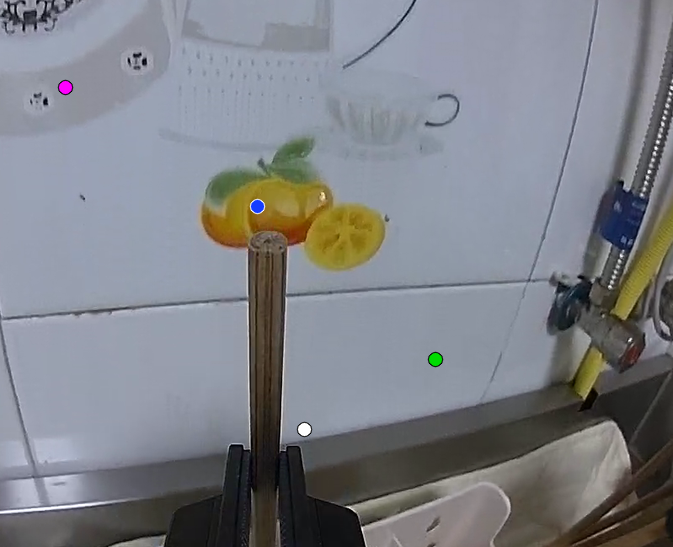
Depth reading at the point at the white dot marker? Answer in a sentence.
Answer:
Relative to the camera, the point at the white dot marker sits at a depth of 32.6 cm.
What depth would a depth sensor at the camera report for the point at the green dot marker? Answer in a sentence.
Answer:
The camera is separated from the point at the green dot marker by 34.9 cm.
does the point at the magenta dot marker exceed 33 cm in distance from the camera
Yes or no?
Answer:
No
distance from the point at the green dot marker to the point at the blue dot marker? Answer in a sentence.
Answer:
In the real scene, the point at the green dot marker and the point at the blue dot marker are separated by 17.5 cm, point to point.
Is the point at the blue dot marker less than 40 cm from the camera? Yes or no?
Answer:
Yes
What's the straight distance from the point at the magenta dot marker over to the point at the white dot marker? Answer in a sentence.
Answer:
As the crow flies, the point at the magenta dot marker to the point at the white dot marker is 24.7 cm.
